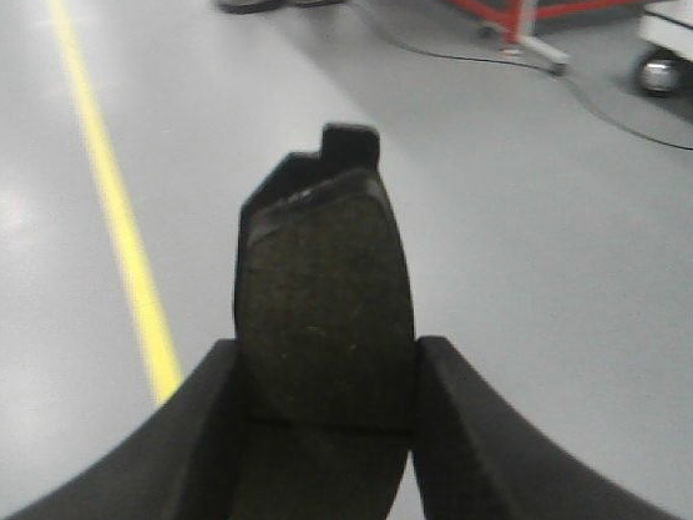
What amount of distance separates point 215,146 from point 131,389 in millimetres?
1082

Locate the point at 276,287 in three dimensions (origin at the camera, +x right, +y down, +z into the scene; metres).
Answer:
(-0.014, 0.005, 0.119)

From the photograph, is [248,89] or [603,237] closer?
[603,237]

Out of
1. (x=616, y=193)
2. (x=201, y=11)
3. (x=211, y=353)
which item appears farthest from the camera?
(x=201, y=11)

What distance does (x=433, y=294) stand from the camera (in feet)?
5.25

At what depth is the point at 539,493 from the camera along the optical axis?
0.08 m

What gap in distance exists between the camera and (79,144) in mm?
2201

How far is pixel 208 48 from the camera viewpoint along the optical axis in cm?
293.0

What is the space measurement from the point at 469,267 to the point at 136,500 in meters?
1.64

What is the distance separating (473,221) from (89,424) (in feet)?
3.82

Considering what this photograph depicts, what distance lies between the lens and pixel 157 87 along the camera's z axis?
8.453 feet

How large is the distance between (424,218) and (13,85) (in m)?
1.94

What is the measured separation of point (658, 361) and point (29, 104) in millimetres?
2404

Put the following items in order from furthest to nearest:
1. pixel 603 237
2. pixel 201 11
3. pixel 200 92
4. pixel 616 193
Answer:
pixel 201 11, pixel 200 92, pixel 616 193, pixel 603 237

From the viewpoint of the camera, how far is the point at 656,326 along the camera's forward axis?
59.90 inches

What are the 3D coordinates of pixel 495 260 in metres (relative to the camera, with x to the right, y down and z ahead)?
(0.411, -0.001, 1.711)

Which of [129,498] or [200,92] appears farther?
[200,92]

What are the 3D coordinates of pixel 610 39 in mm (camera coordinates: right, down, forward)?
(1272, -1067, 2960)

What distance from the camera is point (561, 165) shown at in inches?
82.70

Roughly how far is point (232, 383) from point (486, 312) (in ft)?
4.88

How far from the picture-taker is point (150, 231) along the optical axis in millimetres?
1789

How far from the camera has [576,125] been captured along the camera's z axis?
7.619 ft
